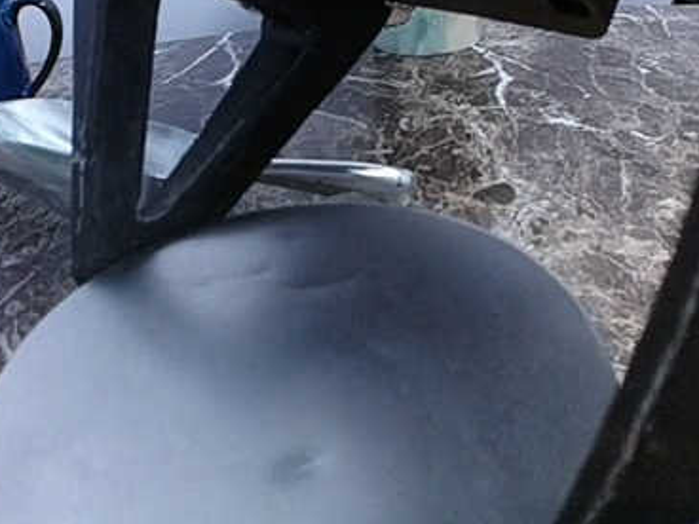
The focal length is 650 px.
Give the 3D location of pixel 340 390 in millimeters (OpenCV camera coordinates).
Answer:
(-1, 15, 76)

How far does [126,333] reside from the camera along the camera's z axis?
87 millimetres

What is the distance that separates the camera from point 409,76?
1.201ft

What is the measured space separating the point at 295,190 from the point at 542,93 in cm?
15.3

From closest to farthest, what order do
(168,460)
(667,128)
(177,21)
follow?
(168,460)
(667,128)
(177,21)

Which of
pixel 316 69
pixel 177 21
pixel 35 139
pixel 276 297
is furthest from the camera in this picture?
pixel 177 21

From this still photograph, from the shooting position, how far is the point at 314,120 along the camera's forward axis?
1.064 feet

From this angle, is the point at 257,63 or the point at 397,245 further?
the point at 257,63

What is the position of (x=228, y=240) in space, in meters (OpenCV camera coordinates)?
(-0.019, -0.003, 0.102)

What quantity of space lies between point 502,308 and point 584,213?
160 millimetres

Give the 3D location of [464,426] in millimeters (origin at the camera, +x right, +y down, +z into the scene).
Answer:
(13, 18, 71)

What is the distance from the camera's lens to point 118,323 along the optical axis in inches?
3.50

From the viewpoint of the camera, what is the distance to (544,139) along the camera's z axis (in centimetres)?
28.1

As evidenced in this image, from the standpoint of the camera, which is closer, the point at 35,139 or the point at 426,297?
the point at 426,297

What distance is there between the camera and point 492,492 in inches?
2.53

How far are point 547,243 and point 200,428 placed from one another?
169 mm

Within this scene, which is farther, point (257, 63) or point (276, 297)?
point (257, 63)

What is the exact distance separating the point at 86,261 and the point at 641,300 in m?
0.158

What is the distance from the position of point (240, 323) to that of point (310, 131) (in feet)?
0.781

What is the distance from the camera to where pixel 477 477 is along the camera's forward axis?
2.59 inches

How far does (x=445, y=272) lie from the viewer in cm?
9.1

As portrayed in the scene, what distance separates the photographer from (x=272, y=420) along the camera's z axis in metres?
0.073
